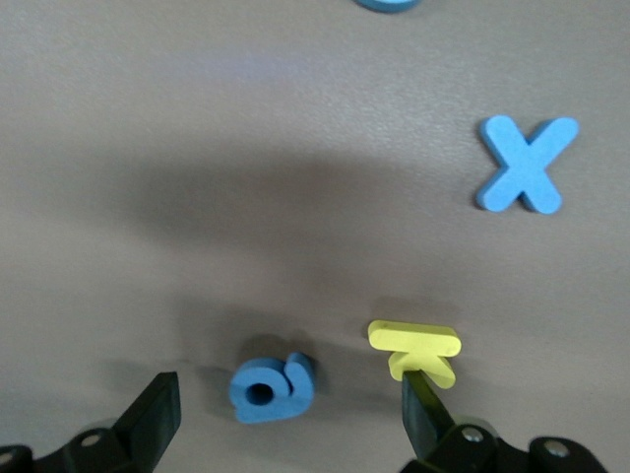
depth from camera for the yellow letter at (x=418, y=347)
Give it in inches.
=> 5.5 in
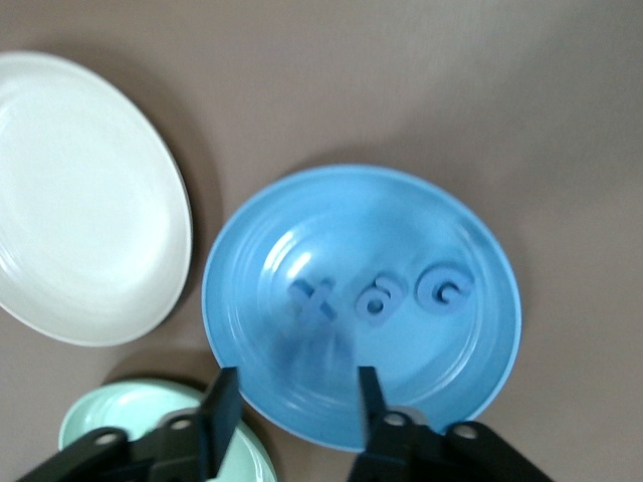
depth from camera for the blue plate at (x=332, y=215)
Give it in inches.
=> 9.6 in
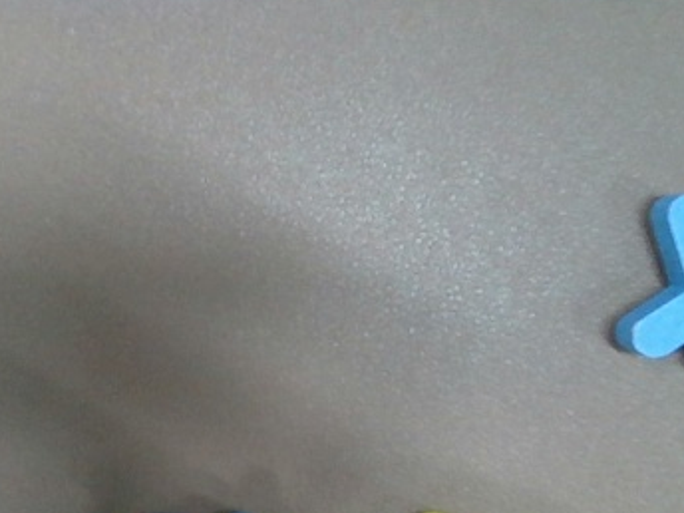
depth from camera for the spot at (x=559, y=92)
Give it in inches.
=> 6.2 in
